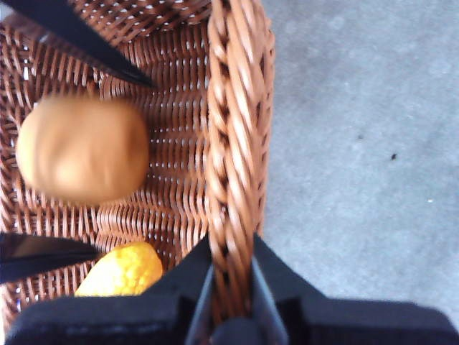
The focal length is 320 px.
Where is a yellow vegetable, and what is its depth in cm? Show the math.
Position in the image: (122, 272)
Edges: (90, 270), (162, 267)
Size in the image = √((162 − 90)² + (270 − 267)²) = 72 px
True size ≈ 3.9 cm
Distance from the camera = focal length × true size ÷ size in the image = 320 × 3.9 ÷ 72 = 17.3 cm
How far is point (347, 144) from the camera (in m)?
0.223
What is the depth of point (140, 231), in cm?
20.6
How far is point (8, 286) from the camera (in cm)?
20.3
